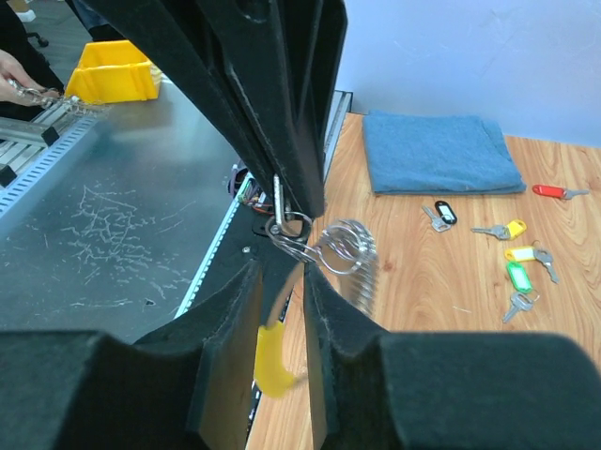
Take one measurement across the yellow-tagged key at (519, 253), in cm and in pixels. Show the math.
Physical size ≈ 4.0 cm
Endpoints: (505, 256), (533, 252)
Apparent size = √((533 - 505)² + (256 - 252)²) = 28 px
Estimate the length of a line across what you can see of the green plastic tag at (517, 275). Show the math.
Physical size ≈ 4.5 cm
Endpoints: (512, 261), (525, 293)
Apparent size = √((525 - 512)² + (293 - 261)²) = 35 px
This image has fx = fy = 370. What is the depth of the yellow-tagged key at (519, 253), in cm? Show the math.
Distance from the camera = focal length × physical size / apparent size = 370 × 4.0 / 28 = 52.9 cm
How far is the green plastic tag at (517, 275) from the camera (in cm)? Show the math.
Distance from the camera = focal length × physical size / apparent size = 370 × 4.5 / 35 = 47.6 cm
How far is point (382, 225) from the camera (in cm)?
54.3
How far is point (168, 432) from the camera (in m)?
0.055
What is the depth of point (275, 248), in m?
0.513
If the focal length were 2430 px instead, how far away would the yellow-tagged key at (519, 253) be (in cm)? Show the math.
Distance from the camera = focal length × physical size / apparent size = 2430 × 4.0 / 28 = 347.1 cm
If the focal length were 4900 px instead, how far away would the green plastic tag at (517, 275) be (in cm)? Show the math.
Distance from the camera = focal length × physical size / apparent size = 4900 × 4.5 / 35 = 630.0 cm
